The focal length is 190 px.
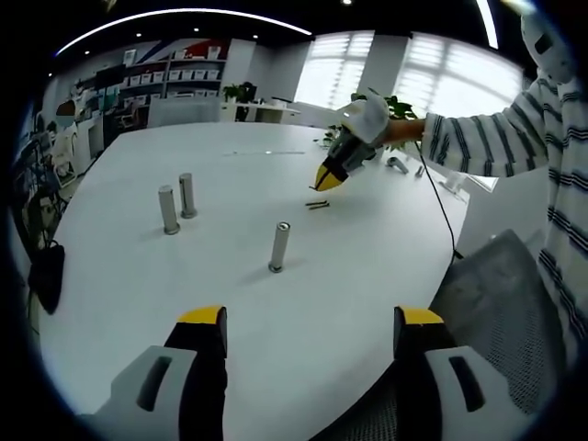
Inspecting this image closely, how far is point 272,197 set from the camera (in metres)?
0.358

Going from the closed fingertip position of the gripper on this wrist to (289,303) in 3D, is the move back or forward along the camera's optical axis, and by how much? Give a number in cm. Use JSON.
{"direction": "forward", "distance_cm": 7.8}

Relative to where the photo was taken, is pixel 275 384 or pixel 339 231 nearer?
pixel 275 384

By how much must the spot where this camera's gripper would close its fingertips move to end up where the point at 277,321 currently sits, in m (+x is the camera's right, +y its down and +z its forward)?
(-0.032, 0.036, 0.058)

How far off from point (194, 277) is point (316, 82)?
408.7 centimetres

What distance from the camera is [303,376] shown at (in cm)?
13.3

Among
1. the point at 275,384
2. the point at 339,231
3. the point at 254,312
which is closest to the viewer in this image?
the point at 275,384

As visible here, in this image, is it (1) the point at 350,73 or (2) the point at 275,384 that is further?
(1) the point at 350,73

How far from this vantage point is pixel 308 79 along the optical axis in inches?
126.33

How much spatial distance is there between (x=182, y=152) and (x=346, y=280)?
0.548 m

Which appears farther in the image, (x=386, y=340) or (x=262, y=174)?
(x=262, y=174)

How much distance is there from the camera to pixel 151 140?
1.680 ft

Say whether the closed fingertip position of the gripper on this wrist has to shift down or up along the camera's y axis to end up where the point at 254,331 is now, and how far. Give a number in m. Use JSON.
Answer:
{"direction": "down", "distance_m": 0.042}

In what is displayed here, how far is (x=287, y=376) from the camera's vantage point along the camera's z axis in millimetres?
130

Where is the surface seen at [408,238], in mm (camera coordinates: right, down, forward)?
(212, 29, 366)

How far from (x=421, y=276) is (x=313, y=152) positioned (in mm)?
574

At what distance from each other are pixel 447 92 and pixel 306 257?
2.708 metres

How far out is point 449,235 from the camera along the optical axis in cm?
44.7

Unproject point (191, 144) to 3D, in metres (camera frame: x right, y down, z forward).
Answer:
(-0.378, -0.263, 0.520)

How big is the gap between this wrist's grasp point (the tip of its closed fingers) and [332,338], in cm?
8.1

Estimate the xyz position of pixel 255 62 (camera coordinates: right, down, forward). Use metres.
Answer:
(-1.315, -4.185, 3.615)

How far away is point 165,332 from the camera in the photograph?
0.408 ft

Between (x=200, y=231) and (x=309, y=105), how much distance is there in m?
3.843

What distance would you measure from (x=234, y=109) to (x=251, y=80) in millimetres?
2586

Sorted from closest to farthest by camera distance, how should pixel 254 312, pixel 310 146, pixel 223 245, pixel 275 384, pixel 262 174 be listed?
1. pixel 275 384
2. pixel 254 312
3. pixel 223 245
4. pixel 262 174
5. pixel 310 146

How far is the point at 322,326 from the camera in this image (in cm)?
18.0

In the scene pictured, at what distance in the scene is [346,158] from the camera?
331mm
